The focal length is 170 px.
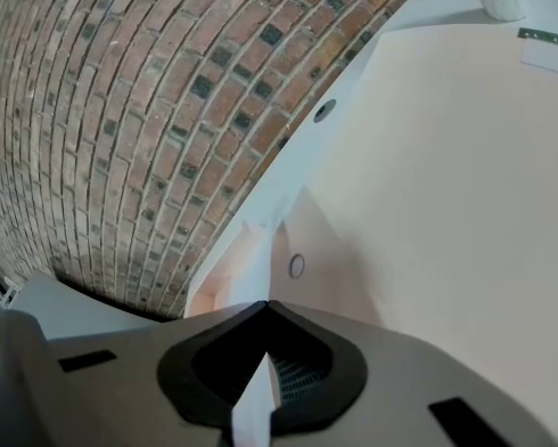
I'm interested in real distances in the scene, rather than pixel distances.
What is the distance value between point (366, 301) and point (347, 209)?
0.09 m

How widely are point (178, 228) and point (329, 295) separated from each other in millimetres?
503

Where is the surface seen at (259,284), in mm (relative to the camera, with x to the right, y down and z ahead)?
(-28, 88, 240)

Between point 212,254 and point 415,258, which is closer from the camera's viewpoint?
point 415,258

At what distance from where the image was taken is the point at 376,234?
13.2 cm

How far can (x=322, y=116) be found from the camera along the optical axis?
0.959ft

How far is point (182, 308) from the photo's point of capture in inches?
30.07

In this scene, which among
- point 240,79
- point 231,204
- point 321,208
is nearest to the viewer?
point 321,208

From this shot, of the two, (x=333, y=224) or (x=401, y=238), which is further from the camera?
(x=333, y=224)

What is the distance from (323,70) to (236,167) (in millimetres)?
322

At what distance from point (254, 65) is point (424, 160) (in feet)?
1.23

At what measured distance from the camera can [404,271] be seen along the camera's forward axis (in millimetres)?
103

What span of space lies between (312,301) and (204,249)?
0.50m

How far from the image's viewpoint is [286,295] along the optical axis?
0.19 metres

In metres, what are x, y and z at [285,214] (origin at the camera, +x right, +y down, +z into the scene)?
(0.010, -0.013, 0.262)

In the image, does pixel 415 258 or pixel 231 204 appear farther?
pixel 231 204

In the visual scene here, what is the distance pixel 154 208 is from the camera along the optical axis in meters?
0.43

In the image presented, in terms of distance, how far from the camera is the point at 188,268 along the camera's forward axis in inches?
23.63

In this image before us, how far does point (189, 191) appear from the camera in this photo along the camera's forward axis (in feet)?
1.40

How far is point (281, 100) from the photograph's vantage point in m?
0.34

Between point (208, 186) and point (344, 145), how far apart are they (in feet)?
1.16

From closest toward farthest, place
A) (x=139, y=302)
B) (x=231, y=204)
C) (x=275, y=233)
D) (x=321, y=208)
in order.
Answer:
(x=321, y=208) < (x=275, y=233) < (x=231, y=204) < (x=139, y=302)

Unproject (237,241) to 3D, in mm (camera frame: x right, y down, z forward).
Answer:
(-62, 27, 251)
